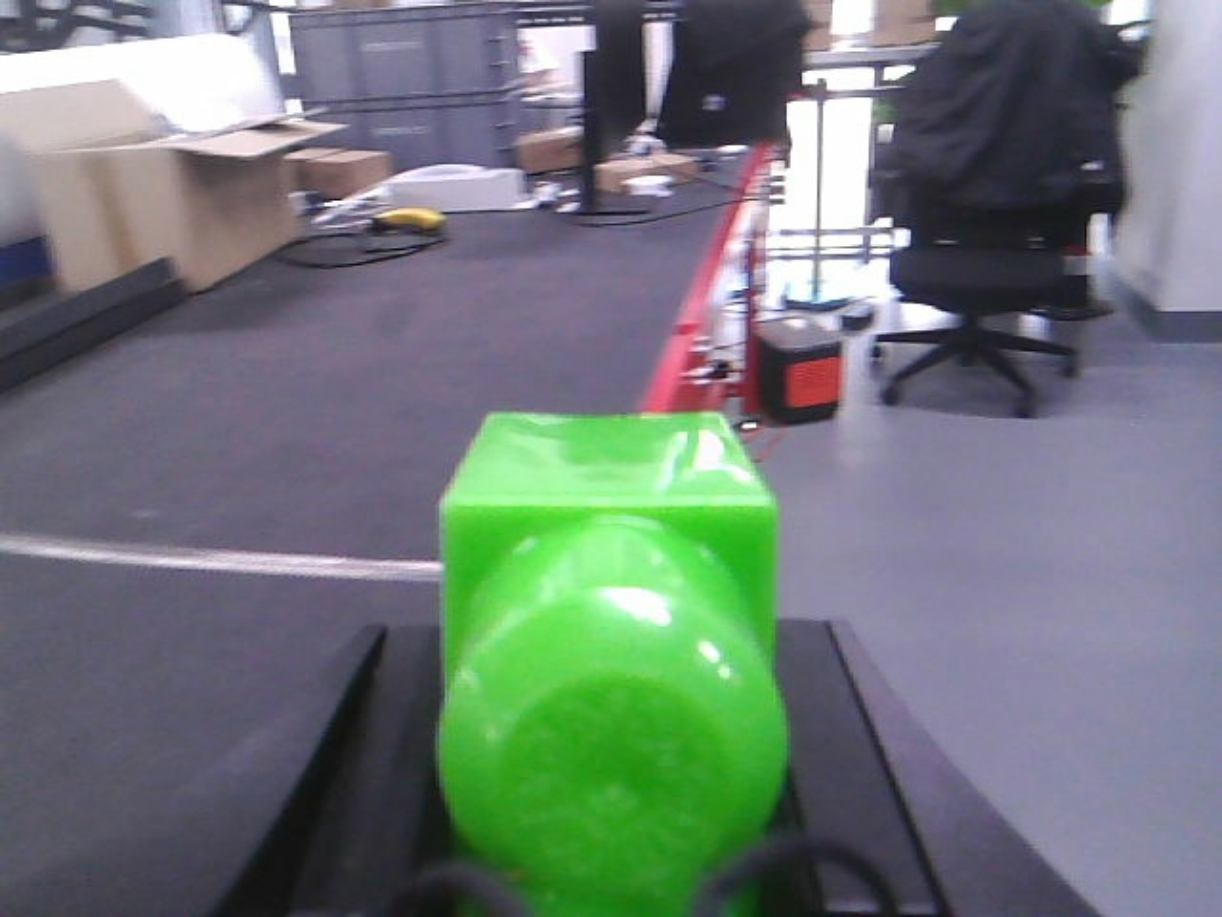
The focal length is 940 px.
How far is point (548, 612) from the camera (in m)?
0.086
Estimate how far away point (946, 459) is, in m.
2.642
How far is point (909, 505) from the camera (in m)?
2.431
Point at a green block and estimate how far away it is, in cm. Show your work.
Position in the image: (606, 575)
Endpoints: (443, 664), (774, 664)
Span in pixels = 774 - 443 = 331 px
Physical span ~ 3.2 cm
Depth = focal length * physical span / span in pixels = 940 * 3.2 / 331 = 9.1 cm
